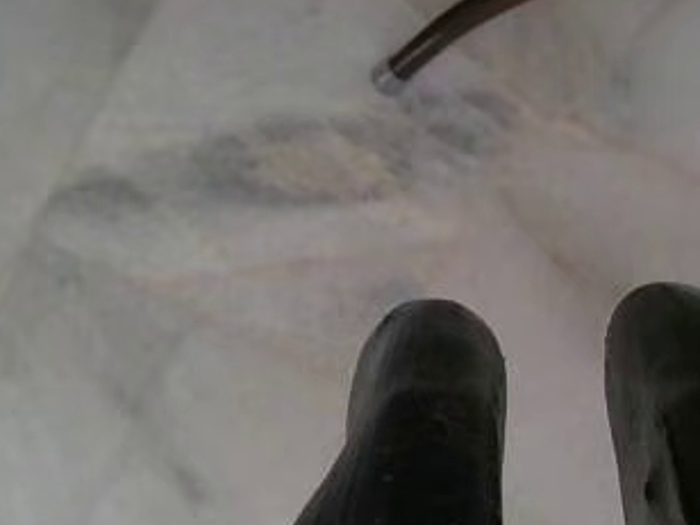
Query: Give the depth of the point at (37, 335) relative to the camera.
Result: 77.6 cm.
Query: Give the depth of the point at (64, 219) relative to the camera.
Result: 79.7 cm.
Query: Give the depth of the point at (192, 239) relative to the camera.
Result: 75.0 cm.
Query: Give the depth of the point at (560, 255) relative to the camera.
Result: 66.3 cm.
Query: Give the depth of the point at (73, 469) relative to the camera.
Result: 74.0 cm.
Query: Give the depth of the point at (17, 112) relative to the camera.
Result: 85.1 cm.
